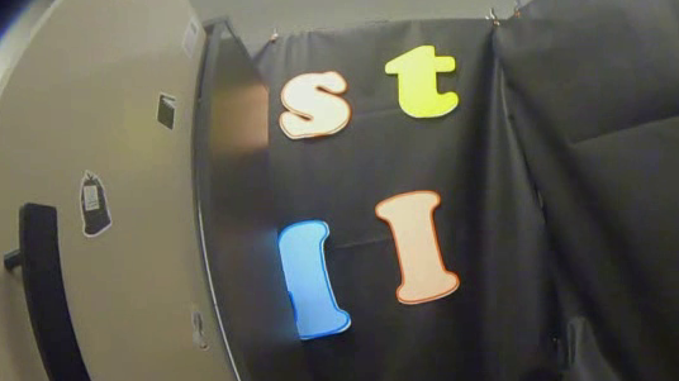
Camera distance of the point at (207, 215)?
That's 46.0 centimeters.
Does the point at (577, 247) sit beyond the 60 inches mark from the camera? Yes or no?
No.
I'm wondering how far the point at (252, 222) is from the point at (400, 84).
It's about 72.3 centimeters.
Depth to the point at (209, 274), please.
Looks like 44.6 centimeters.
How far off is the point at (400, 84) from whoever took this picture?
Estimated at 115.3 centimeters.
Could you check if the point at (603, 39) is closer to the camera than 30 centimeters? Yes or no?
No.
